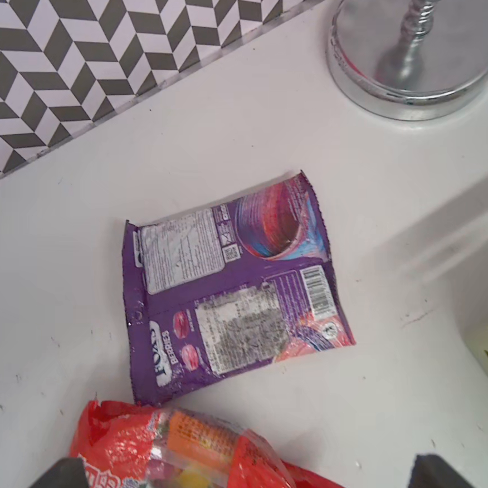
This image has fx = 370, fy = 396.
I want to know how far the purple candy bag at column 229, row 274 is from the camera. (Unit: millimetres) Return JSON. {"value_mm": 284}
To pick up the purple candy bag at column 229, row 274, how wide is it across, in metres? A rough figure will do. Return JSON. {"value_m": 0.16}
